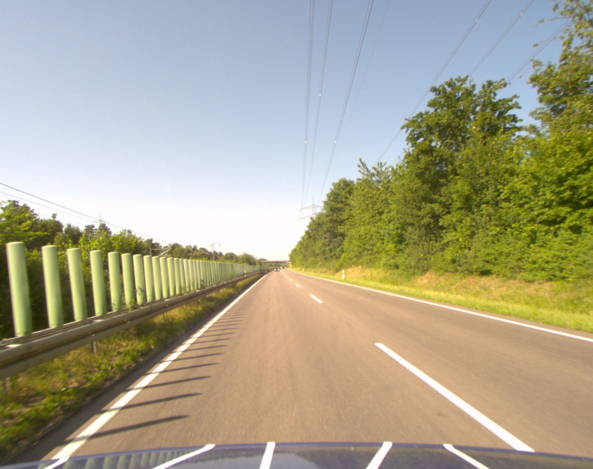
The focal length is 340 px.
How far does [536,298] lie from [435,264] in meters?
9.49

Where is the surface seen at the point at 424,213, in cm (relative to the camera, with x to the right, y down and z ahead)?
(788, -124, 2245)

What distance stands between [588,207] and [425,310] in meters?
6.33

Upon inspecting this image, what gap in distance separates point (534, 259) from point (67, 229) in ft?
230

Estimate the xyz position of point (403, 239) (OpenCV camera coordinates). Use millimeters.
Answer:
(8566, 537, 28716)

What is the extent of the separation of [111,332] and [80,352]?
41.1 inches

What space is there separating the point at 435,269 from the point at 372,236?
42.9ft

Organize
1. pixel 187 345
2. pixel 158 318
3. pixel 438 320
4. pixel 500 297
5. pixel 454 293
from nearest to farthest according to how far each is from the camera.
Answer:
pixel 187 345, pixel 158 318, pixel 438 320, pixel 500 297, pixel 454 293

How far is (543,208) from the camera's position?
13.7 m

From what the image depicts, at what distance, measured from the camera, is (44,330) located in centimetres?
462

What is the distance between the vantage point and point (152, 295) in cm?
862

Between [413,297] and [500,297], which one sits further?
[413,297]

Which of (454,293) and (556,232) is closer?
(556,232)

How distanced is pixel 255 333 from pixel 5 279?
18.5ft

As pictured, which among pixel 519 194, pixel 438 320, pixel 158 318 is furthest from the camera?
pixel 519 194

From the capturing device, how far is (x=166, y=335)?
311 inches

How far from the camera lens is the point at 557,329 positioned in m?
8.22

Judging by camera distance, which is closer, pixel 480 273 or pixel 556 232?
pixel 556 232

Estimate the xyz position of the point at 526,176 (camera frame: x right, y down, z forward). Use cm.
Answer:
(860, -210, 1399)

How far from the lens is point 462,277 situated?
18.4 metres

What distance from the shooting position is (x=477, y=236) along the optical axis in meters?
18.1

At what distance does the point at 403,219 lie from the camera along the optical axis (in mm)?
25057

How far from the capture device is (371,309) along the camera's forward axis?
1270cm
